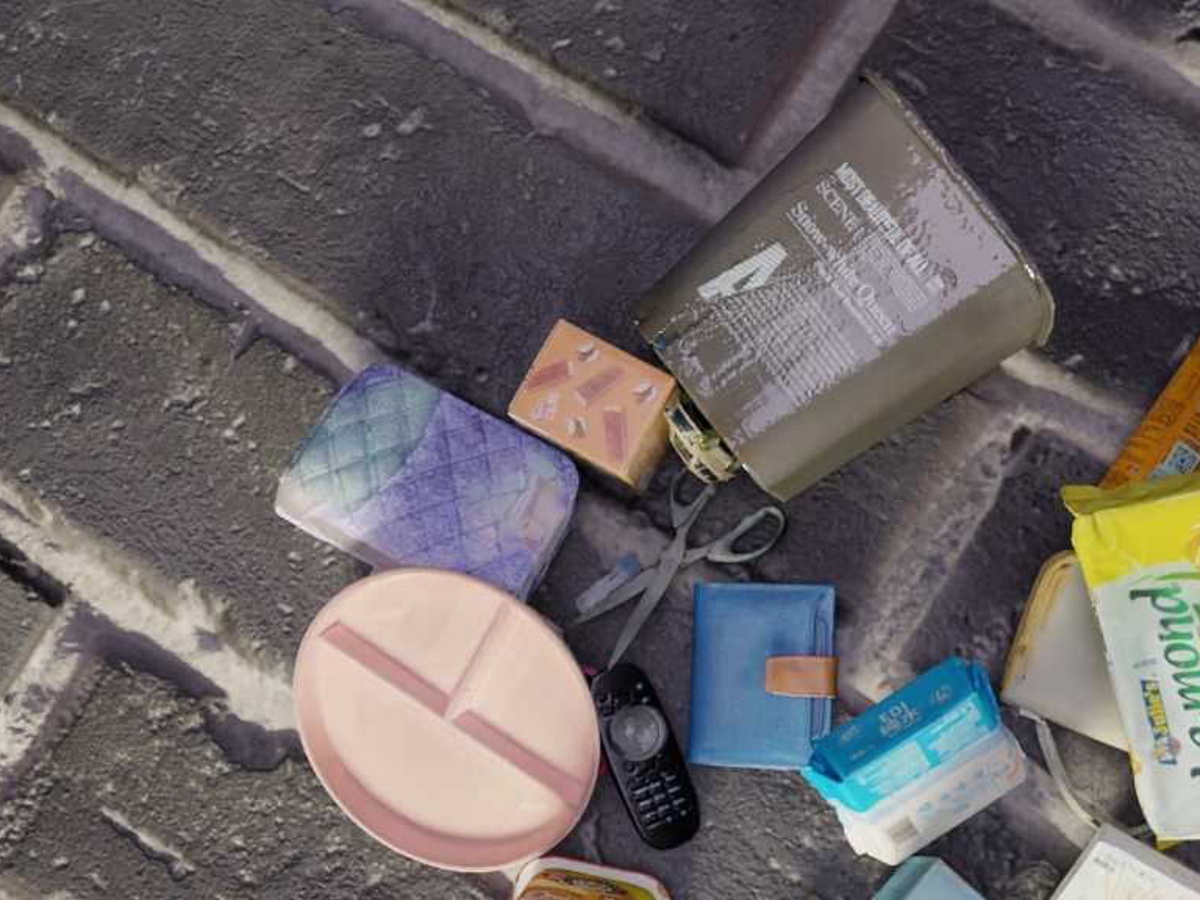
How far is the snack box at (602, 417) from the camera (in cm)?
101.8
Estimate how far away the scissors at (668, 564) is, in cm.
102.6
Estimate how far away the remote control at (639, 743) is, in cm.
101.9
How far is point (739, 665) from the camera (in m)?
0.995
